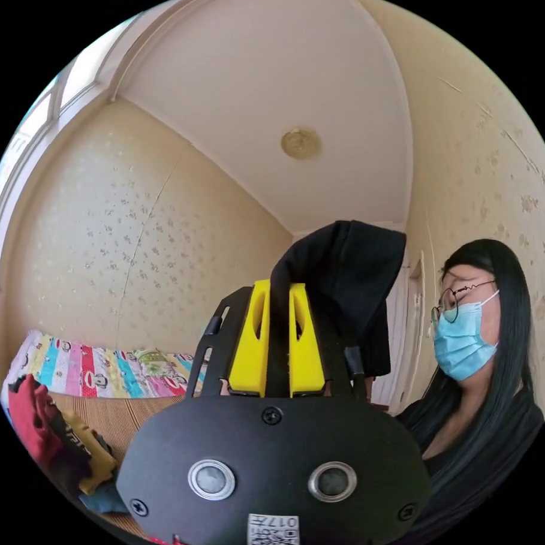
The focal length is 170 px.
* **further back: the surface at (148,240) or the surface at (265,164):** The surface at (265,164).
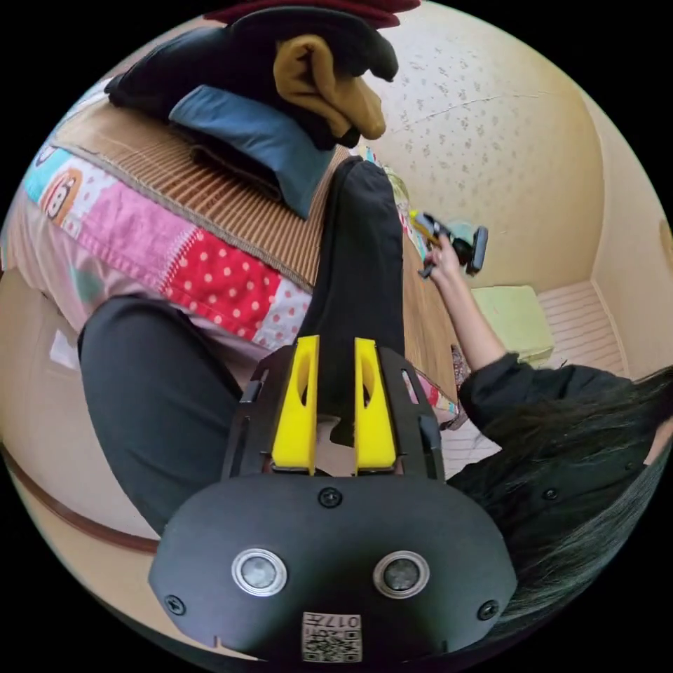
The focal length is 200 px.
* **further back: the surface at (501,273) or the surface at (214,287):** The surface at (501,273).
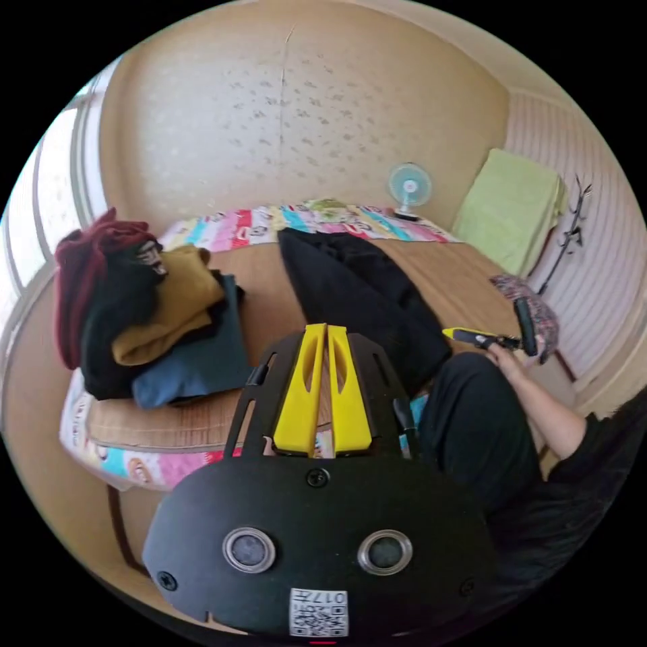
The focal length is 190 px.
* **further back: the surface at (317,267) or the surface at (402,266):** The surface at (402,266).
